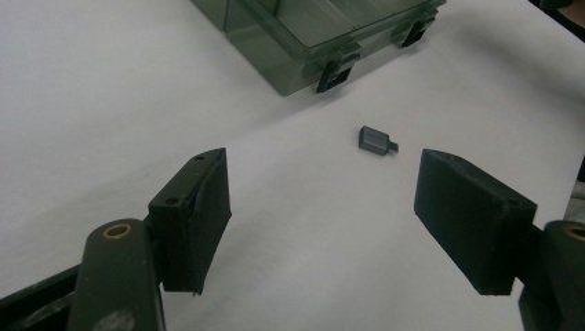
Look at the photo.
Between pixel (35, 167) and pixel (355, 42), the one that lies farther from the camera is pixel (355, 42).
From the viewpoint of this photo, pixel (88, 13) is 17.7 centimeters away.
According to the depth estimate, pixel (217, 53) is 19.4 centimeters from the camera.
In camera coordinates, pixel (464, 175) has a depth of 8.1 centimeters.
